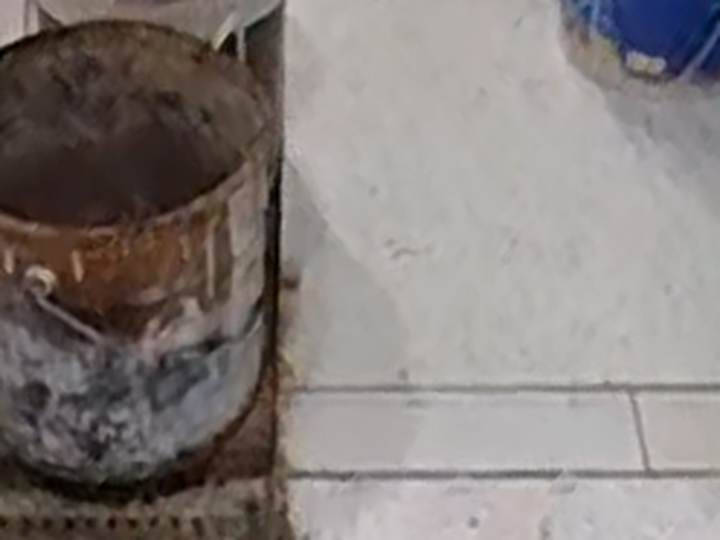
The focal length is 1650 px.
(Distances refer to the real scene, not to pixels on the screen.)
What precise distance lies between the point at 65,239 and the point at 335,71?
30.47 inches

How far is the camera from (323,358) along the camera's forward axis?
1.752 metres

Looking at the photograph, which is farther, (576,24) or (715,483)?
(576,24)

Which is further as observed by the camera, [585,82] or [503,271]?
[585,82]

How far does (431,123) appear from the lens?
6.611 ft

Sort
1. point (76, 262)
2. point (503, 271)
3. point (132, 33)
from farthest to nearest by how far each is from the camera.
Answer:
point (503, 271)
point (132, 33)
point (76, 262)

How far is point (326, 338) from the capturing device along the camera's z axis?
1766 mm

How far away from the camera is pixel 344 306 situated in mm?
1808

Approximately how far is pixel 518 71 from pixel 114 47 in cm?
69.2

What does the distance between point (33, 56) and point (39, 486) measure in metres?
0.407

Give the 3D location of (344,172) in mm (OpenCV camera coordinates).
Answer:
(-18, -113, 1917)

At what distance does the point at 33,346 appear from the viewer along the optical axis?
4.627ft

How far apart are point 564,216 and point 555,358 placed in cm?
22.2

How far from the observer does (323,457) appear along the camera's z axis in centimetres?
165.7

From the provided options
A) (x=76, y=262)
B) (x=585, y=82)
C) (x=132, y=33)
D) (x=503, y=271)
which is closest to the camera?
(x=76, y=262)

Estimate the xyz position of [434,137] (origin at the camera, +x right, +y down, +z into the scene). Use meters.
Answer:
(0.090, -0.160, 1.994)

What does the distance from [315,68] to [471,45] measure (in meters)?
0.203

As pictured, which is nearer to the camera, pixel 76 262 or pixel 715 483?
pixel 76 262

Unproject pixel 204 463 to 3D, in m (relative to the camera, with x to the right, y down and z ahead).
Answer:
(-0.154, 0.191, 1.649)

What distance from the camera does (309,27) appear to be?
208.4 centimetres

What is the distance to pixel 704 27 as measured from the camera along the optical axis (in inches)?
77.78

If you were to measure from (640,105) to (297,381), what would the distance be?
60.9cm

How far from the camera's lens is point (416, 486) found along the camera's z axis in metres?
1.637
